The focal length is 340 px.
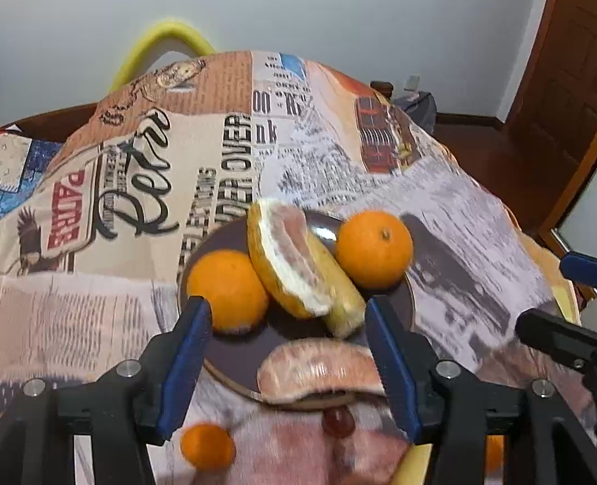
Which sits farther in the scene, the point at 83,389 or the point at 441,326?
the point at 441,326

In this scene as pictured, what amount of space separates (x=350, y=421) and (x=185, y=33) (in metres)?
1.436

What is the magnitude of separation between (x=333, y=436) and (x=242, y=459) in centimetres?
6.3

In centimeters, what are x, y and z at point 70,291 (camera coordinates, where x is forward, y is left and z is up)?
(24.3, 19.5, -4.6)

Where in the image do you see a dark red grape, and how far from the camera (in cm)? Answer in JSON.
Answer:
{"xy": [337, 422], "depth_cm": 20.4}

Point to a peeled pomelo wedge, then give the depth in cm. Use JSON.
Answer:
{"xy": [287, 264], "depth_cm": 23.6}

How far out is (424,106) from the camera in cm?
147.3

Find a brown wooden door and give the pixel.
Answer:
(588, 27)

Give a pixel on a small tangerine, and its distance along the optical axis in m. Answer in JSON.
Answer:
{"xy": [208, 447], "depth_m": 0.173}

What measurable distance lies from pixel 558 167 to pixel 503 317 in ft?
6.574

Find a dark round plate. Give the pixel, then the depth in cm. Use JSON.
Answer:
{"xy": [234, 358], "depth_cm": 23.6}

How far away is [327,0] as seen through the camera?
1.228 metres

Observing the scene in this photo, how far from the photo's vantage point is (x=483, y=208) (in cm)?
41.8

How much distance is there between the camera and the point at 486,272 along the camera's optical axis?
0.352 m

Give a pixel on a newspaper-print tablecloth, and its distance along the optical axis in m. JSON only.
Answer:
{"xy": [124, 193], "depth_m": 0.374}

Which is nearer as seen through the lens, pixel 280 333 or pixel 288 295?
pixel 288 295

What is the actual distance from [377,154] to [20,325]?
0.493 metres

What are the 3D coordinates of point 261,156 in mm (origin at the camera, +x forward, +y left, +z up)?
(473, 53, 123)

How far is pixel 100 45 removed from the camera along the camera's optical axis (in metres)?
1.061

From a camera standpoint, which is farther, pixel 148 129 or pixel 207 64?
pixel 207 64

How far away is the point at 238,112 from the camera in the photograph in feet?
1.686

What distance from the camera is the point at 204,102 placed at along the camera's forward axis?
51.5 cm

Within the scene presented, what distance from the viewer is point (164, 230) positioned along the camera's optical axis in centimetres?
32.9
